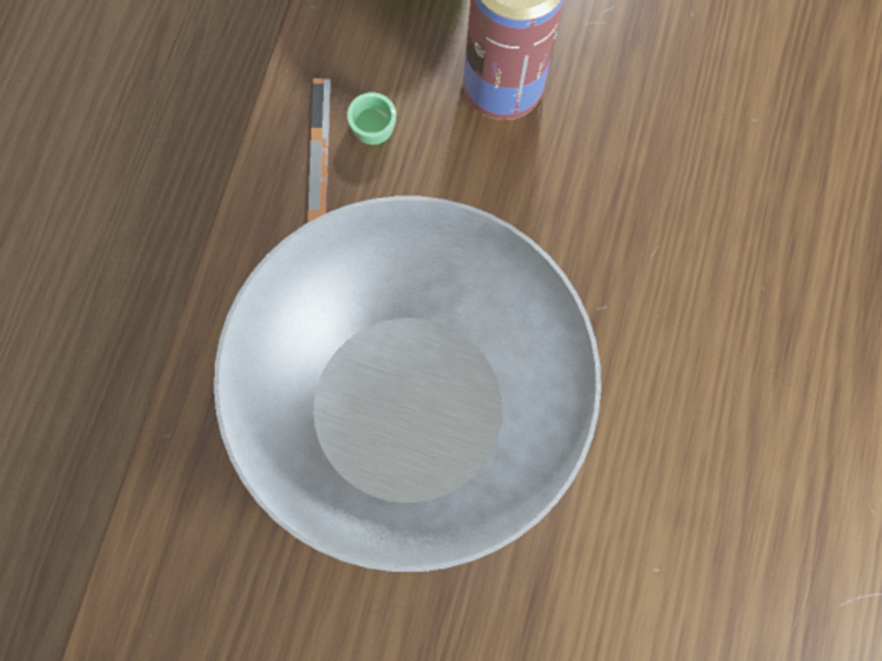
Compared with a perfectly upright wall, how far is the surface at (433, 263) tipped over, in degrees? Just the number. 35
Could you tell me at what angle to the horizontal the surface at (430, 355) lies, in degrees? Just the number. 0
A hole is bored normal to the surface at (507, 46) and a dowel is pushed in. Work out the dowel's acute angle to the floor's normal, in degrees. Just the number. 90
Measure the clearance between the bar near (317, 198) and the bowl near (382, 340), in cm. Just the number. 5
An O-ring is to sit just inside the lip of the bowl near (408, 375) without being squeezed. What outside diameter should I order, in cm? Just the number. 20
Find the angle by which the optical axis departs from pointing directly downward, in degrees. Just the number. 16
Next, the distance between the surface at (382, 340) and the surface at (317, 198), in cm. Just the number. 10
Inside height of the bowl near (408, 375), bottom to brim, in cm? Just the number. 8
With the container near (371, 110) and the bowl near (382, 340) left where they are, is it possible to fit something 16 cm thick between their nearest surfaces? no
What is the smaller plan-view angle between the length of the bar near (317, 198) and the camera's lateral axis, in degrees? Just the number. 90
